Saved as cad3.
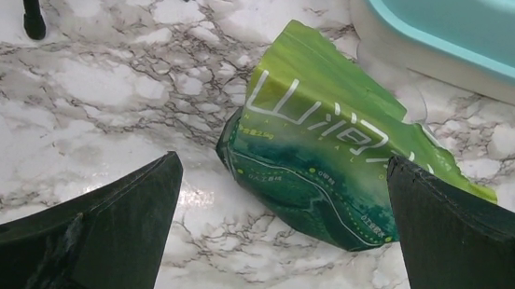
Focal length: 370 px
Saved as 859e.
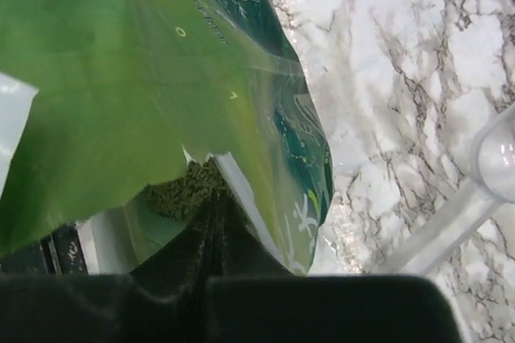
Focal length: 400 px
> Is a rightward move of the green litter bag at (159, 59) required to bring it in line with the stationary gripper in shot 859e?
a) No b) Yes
b)
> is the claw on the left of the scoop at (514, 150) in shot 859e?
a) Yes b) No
a)
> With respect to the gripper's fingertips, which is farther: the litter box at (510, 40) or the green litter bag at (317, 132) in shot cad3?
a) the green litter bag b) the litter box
b)
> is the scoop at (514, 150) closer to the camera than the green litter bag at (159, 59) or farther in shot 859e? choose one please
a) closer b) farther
b)
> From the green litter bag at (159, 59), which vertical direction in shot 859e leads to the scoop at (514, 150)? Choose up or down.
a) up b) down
b)
